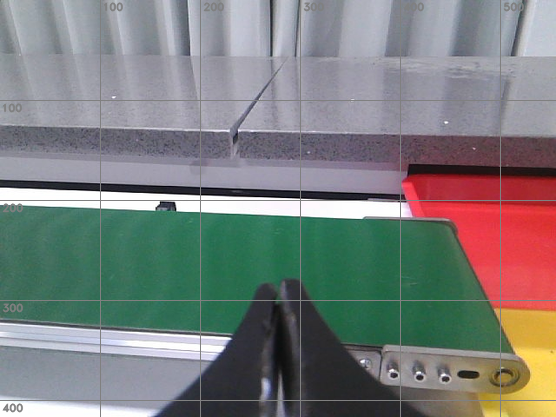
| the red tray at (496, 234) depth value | 48.5 cm |
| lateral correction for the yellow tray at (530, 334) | right |
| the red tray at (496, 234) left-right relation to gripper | right |
